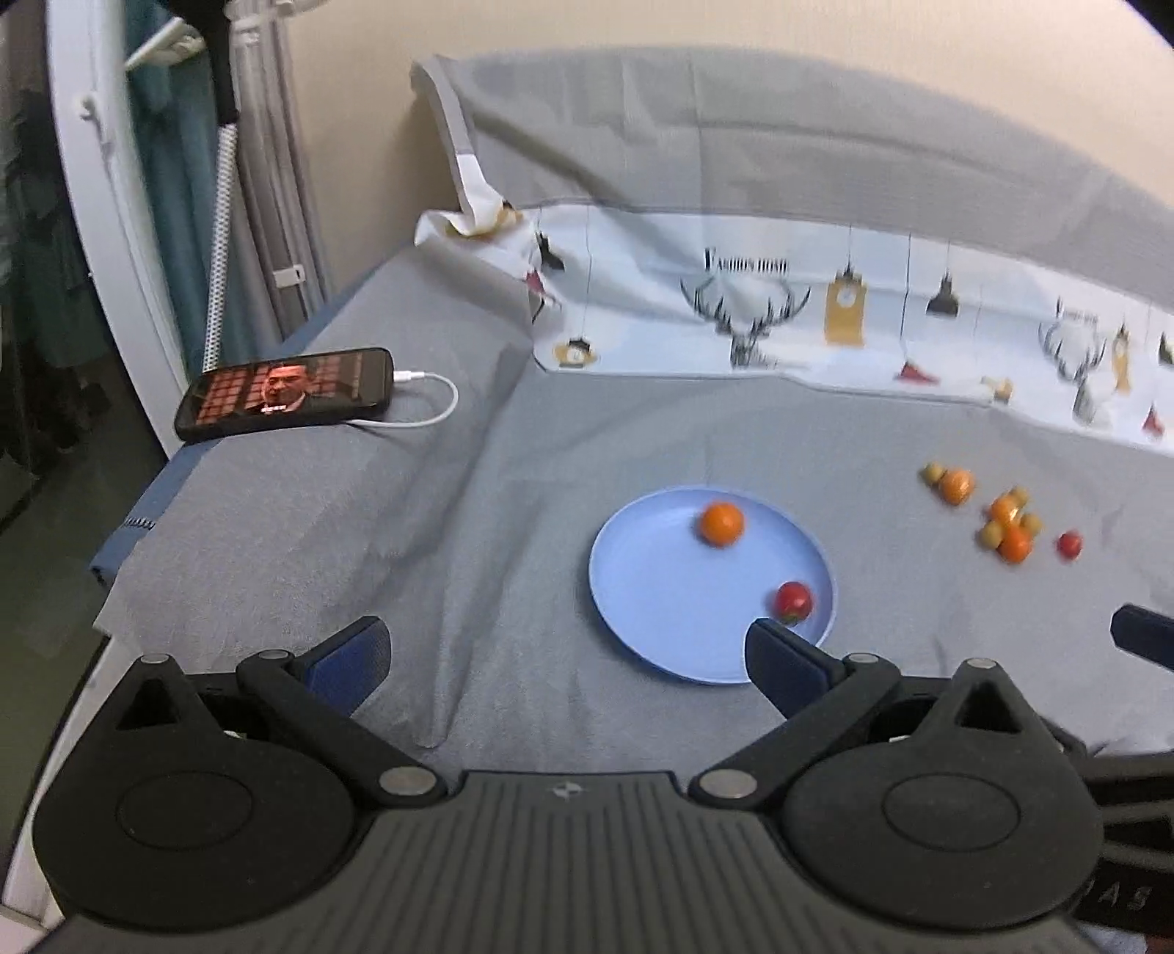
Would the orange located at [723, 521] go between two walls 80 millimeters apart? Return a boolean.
True

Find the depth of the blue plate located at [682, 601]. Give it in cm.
I'd estimate 41.4 centimeters.

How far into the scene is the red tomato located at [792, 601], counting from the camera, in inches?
Estimated at 15.3 inches.

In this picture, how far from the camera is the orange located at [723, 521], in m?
The camera is 0.442 meters from the orange located at [723, 521].

